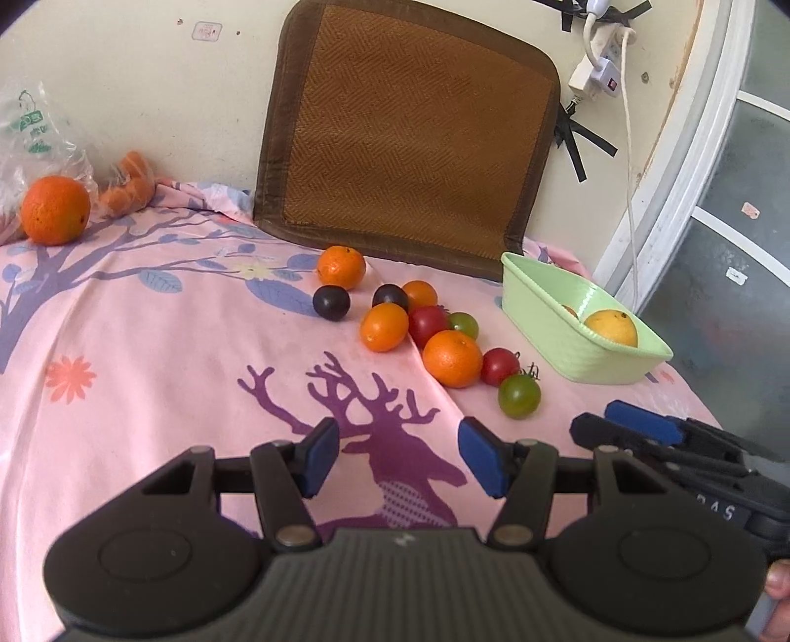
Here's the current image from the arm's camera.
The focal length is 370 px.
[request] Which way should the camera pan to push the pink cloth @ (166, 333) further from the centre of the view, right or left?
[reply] right
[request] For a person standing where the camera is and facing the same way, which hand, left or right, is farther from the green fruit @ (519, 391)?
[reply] left
